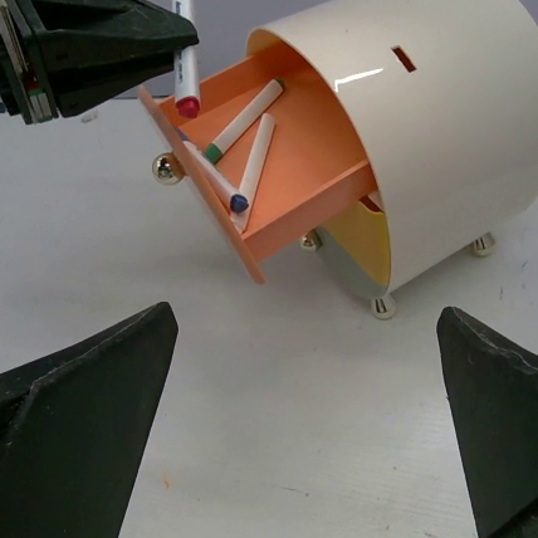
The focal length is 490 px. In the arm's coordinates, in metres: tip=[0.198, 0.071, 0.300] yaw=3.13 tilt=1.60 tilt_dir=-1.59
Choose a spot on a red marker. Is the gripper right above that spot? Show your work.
Red marker: pixel (187, 79)
Going straight down, the gripper lands at: (381, 535)
Error right in the image ~ -0.068 m
Error up in the image ~ 0.159 m
Image right, in the arm's axes = (cos(yaw), sin(yaw)) = (cos(3.13), sin(3.13)) = (-1.000, 0.012)
Image up, in the arm's axes = (-sin(yaw), cos(yaw)) = (-0.012, -1.000)
Move = error right * image right + error up * image up = -0.068 * (-1.000, 0.012) + 0.159 * (-0.012, -1.000) = (0.066, -0.160) m
Goal = tip + move = (0.198, 0.071) + (0.066, -0.160) = (0.264, -0.089) m
Length of the move = sqrt(0.066**2 + (-0.160)**2) = 0.173 m
Lined up (within 0.02 m)? 0.173 >= 0.02, so no
